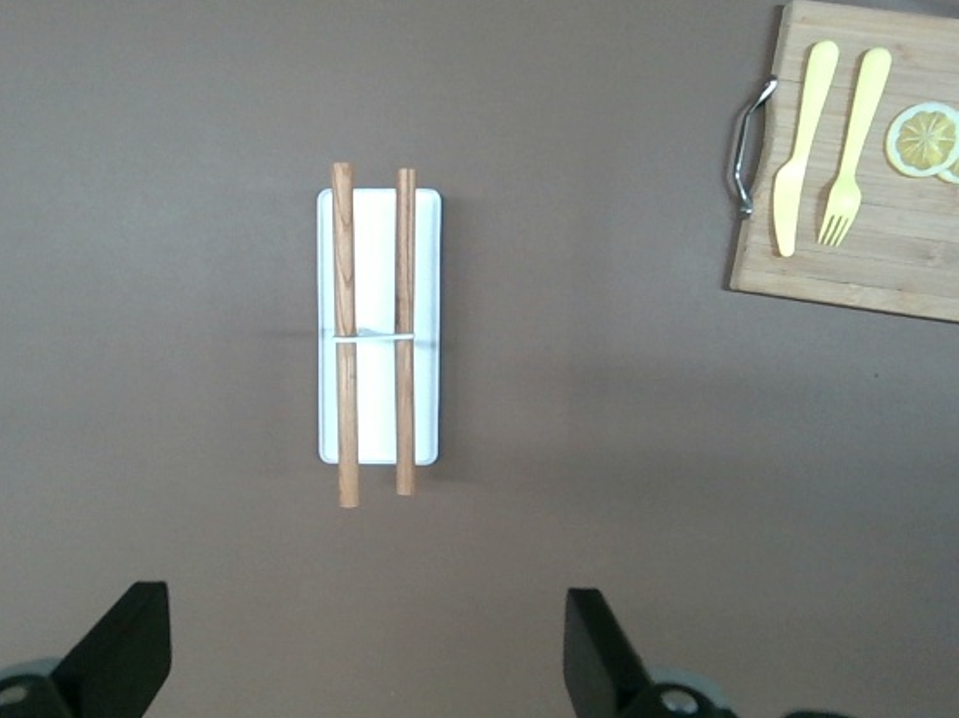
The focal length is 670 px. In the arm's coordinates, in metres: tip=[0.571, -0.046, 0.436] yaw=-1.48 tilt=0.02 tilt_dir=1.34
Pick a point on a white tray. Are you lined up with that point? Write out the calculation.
White tray: at (376, 205)
Going straight down, the gripper lands at: (407, 418)
Offset right in the picture ≈ -0.024 m
Offset up in the picture ≈ 0.170 m
Picture right, in the arm's axes = (cos(yaw), sin(yaw)) = (cos(-1.48), sin(-1.48)) = (0.091, -0.996)
Picture up, in the arm's axes = (-sin(yaw), cos(yaw)) = (0.996, 0.091)
Move = offset right × picture right + offset up × picture up = -0.024 × (0.091, -0.996) + 0.170 × (0.996, 0.091) = (0.167, 0.039) m
New position = tip + move = (0.571, -0.046) + (0.167, 0.039) = (0.738, -0.007) m
Length of the move = √(0.167² + 0.039²) = 0.171 m
Lined up (within 0.02 m)? 0.171 ≥ 0.02, so no
